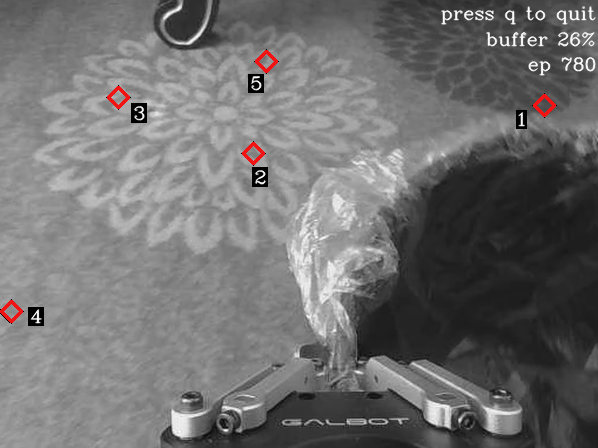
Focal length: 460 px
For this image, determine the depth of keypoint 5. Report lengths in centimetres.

Roughly 70.8 centimetres.

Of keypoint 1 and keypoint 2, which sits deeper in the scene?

Keypoint 1.

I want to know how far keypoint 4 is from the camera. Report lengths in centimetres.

Roughly 42.9 centimetres.

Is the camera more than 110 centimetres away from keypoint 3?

Nope.

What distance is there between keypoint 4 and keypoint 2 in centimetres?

Roughly 31.3 centimetres.

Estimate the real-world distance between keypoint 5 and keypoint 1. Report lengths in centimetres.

Roughly 43.1 centimetres.

